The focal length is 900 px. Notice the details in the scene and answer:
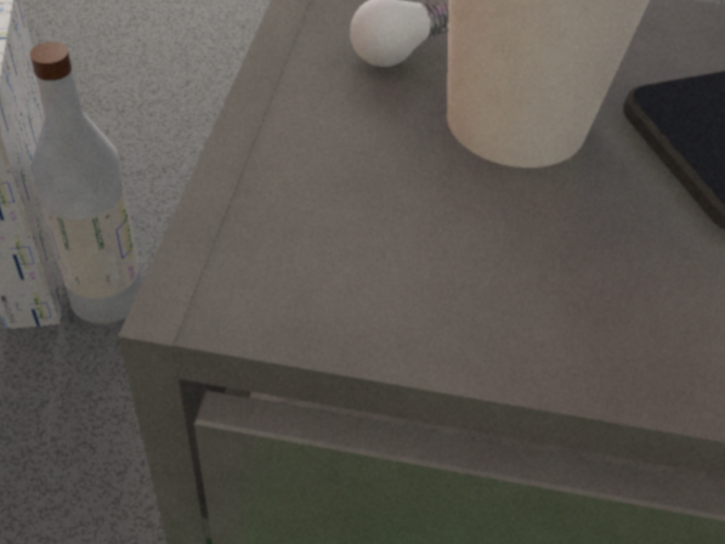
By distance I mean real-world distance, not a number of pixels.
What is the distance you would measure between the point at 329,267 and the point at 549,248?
0.07 meters

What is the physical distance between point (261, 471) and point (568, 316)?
10.2 cm

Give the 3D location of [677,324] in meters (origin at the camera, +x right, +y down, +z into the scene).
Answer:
(0.092, 0.015, 0.263)

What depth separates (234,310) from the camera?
0.844 feet

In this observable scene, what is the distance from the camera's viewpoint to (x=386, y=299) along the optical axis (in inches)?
10.35

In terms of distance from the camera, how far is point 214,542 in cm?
30.8

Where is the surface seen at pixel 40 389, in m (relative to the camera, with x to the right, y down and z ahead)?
(-0.309, 0.113, 0.858)

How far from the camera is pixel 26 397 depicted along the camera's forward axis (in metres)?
0.85

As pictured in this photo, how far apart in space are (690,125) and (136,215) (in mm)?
800

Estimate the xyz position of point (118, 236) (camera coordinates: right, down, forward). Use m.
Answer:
(-0.231, -0.034, 0.844)

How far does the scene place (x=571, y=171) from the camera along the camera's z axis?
30.6 cm

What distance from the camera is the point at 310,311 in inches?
10.17

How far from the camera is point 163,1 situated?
132.0cm

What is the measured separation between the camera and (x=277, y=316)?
25.6cm

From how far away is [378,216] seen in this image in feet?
0.94
